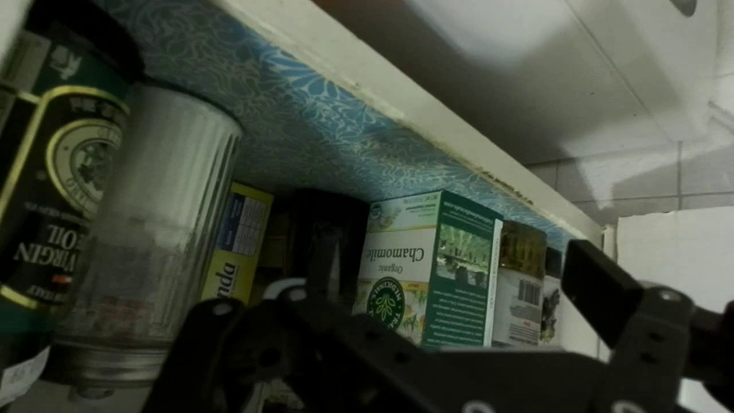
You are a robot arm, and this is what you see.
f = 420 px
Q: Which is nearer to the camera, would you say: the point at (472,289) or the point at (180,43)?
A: The point at (180,43)
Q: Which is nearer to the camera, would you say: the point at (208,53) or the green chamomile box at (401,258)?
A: The point at (208,53)
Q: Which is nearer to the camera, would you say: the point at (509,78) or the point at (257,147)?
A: The point at (257,147)
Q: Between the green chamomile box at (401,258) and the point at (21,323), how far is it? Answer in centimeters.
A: 21.2 centimeters
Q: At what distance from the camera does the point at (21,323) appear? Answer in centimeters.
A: 13.4 centimeters
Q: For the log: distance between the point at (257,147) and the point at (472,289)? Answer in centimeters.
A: 17.4 centimeters
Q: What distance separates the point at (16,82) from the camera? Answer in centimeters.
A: 12.9 centimeters
